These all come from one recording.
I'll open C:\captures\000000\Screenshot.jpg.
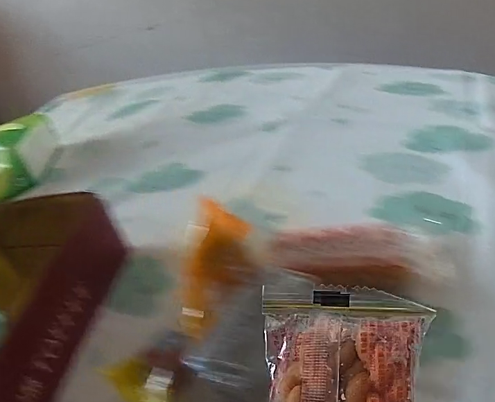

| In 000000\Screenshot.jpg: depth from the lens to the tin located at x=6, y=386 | 175 mm. |
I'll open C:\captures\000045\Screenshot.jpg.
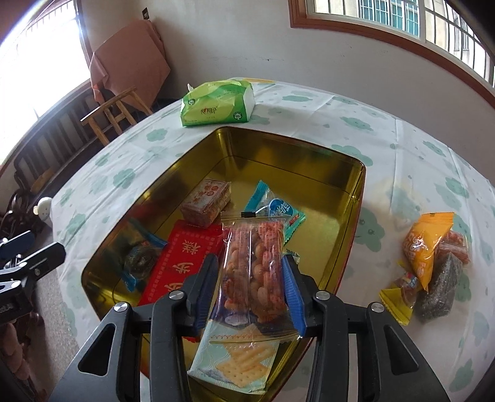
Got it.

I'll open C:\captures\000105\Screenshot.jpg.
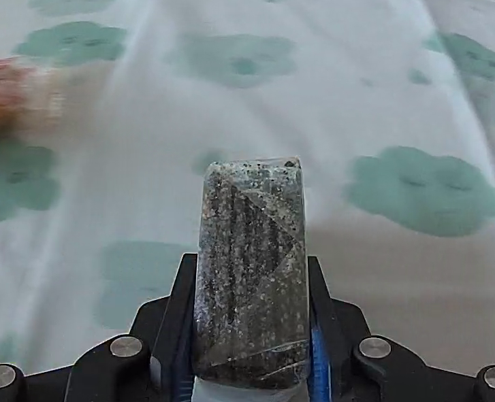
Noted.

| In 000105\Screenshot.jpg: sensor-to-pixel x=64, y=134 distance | 165 mm. |
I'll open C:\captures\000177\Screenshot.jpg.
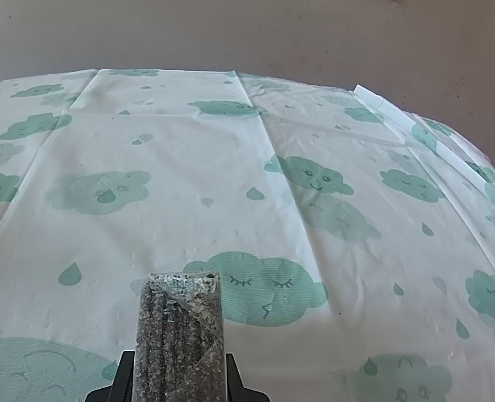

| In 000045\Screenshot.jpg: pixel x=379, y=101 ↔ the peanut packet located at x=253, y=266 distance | 1124 mm. |
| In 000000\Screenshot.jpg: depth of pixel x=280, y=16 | 1150 mm. |
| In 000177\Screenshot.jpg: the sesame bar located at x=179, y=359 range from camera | 84 mm. |
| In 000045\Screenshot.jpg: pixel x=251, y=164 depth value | 238 mm. |
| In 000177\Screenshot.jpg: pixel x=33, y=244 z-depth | 152 mm. |
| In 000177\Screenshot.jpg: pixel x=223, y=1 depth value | 906 mm. |
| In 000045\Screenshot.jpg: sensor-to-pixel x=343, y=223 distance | 175 mm. |
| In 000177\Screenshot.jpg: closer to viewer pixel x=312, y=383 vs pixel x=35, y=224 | Pixel x=312, y=383. |
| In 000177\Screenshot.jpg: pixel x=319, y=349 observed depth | 136 mm. |
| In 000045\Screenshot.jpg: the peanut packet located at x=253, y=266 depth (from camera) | 123 mm. |
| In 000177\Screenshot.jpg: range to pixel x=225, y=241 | 178 mm. |
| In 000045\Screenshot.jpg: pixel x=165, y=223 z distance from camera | 197 mm. |
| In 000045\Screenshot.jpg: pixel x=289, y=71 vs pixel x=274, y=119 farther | Pixel x=289, y=71. |
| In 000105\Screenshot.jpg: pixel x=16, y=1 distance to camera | 230 mm. |
